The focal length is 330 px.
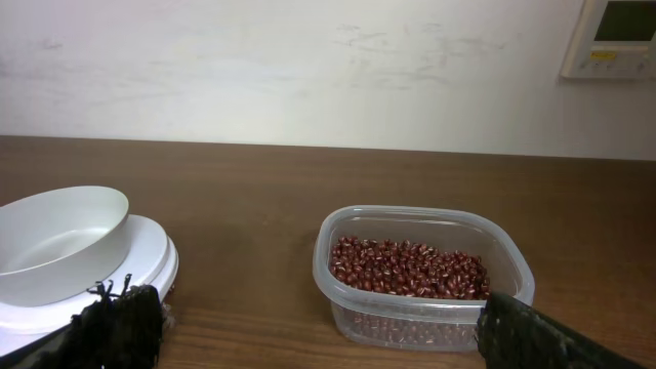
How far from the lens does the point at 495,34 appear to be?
1.663 feet

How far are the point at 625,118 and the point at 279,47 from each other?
1.931 ft

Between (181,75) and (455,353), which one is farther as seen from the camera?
(181,75)

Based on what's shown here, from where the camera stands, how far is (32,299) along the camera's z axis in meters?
0.245

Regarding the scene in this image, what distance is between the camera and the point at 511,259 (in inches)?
10.10

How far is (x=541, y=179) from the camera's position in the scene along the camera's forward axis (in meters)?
0.522

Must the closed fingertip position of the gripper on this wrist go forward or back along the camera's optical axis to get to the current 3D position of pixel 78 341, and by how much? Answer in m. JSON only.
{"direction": "back", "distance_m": 0.031}

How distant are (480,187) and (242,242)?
355mm

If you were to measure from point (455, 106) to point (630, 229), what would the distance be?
0.292 metres

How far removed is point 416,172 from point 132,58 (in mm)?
529

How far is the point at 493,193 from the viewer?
486 millimetres

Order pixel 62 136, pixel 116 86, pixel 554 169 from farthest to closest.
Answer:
1. pixel 62 136
2. pixel 116 86
3. pixel 554 169

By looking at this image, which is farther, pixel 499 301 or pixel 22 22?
pixel 22 22

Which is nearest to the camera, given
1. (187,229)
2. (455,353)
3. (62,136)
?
(455,353)

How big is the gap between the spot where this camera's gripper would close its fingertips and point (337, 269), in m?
0.180

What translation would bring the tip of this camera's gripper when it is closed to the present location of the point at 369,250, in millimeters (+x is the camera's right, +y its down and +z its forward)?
(40, 25, 203)

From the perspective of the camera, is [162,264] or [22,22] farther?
[22,22]

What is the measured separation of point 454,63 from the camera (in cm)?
53.3

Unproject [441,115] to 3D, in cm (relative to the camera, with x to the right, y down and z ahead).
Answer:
(20.2, -12.0, 57.8)

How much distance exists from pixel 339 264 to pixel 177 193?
1.018 feet

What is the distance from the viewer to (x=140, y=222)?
1.146ft

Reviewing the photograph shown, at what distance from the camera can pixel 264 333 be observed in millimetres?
281

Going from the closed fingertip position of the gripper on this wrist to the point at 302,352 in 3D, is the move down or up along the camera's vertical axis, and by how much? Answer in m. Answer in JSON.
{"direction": "down", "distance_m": 0.101}

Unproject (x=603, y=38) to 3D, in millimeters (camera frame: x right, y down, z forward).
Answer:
(411, -215, 487)

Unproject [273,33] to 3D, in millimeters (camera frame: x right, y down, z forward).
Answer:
(-84, -245, 538)

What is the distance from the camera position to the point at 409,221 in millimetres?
313

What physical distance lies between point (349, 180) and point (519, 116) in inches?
12.54
